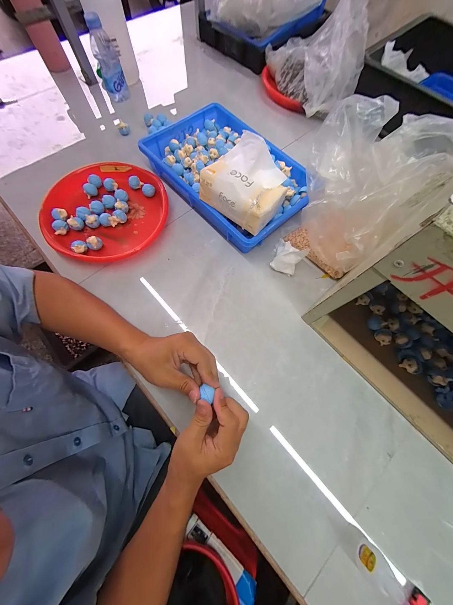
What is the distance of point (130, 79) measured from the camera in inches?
24.02

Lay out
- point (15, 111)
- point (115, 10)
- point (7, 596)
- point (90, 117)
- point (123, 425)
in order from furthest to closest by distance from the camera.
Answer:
1. point (90, 117)
2. point (15, 111)
3. point (115, 10)
4. point (123, 425)
5. point (7, 596)

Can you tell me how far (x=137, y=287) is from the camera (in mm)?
429

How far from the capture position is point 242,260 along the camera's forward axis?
1.519ft

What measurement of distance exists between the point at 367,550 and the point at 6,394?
49.7 centimetres

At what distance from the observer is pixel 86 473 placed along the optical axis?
1.079 ft

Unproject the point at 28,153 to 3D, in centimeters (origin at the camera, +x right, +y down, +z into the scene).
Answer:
(-47.8, -36.0, 51.8)

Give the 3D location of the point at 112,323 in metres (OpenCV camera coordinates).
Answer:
(-0.180, 0.032, 0.344)

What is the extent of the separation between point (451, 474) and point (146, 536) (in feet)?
1.523

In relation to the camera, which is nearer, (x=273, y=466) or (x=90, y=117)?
(x=273, y=466)

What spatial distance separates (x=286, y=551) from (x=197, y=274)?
1.497 ft

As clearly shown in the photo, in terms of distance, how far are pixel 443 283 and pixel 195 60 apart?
1018 millimetres

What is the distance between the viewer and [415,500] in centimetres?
33.6

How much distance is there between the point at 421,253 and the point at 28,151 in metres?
0.805

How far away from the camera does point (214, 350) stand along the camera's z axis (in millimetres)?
400

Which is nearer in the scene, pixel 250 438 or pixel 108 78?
pixel 250 438

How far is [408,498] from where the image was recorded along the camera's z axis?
0.338 meters

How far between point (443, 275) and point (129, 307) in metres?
0.440

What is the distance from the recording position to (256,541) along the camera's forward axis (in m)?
0.319

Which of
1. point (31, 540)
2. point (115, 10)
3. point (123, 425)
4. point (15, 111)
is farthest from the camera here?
point (15, 111)

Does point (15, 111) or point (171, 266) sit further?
point (15, 111)

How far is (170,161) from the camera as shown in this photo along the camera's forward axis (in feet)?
1.603

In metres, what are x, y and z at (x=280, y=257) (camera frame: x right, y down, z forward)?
(0.108, -0.093, 0.429)
